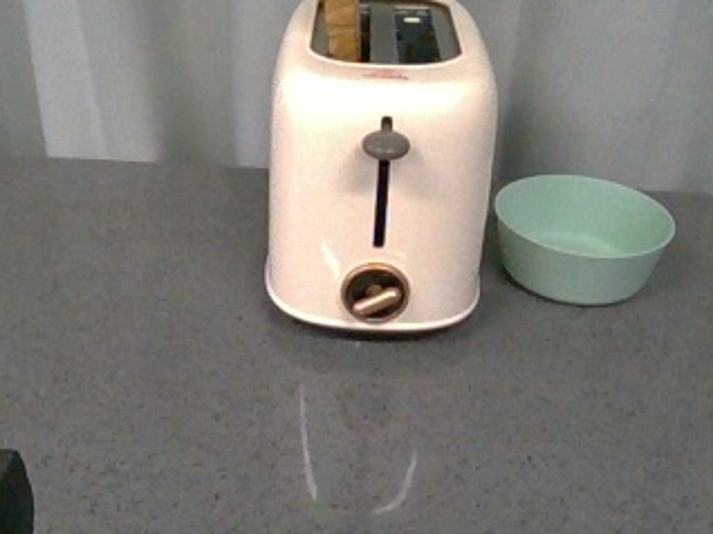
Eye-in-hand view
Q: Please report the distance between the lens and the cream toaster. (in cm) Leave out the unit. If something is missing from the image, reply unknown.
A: 47.8
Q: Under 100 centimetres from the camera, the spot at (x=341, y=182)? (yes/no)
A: yes
